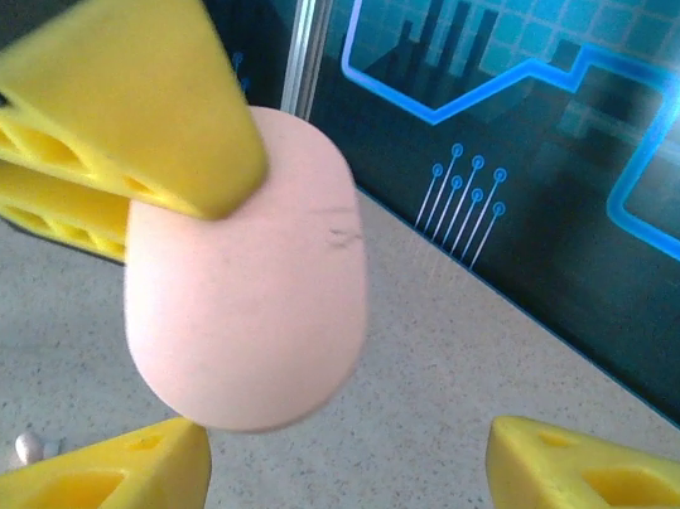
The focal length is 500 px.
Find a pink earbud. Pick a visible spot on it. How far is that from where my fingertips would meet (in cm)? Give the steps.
Where the fingertips would meet: at (348, 442), depth ≈ 9.3 cm
Pink earbud: at (247, 304), depth ≈ 7.7 cm
Ahead = object depth - fingertip depth = 7.7 - 9.3 = -1.6 cm
Right of the fingertips ≈ -1.6 cm
Down from the fingertips ≈ -2.8 cm
Distance = √(ahead² + right² + down²) = √((-1.6)² + (-1.6)² + (-2.8)²) = 3.6 cm
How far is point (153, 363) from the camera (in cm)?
7.5
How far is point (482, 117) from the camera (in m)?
0.63
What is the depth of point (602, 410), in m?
0.50
